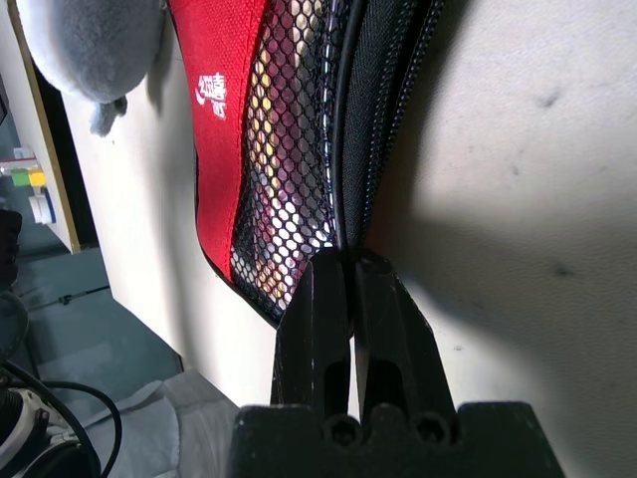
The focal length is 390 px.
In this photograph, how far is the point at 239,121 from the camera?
0.13m

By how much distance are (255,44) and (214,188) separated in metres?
0.06

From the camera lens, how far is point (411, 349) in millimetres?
82

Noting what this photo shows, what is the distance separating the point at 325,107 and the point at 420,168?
3.3cm

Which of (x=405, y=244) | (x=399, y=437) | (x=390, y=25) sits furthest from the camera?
(x=405, y=244)

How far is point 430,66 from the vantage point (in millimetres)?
102

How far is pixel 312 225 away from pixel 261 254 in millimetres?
32

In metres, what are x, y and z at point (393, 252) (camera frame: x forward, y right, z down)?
(0.131, 0.027, 0.005)

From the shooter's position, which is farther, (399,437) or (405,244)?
(405,244)

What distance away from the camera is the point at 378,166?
4.12 inches

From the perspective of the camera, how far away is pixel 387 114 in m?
0.10

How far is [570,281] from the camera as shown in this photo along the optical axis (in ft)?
0.29

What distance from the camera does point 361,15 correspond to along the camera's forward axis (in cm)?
9.0

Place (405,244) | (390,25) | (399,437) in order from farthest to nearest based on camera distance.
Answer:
(405,244) → (390,25) → (399,437)

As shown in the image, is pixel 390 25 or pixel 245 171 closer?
pixel 390 25

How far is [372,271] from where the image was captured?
0.10 meters

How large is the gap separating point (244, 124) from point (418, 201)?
0.06m

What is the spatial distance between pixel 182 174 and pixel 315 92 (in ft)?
0.57

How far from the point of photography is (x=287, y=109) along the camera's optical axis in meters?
0.12

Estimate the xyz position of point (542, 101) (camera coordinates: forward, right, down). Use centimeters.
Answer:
(8.4, 5.0, -3.0)

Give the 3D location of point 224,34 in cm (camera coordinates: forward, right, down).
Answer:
(12.8, -2.9, -6.7)

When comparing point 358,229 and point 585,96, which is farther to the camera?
point 358,229

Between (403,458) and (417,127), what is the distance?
0.09 meters
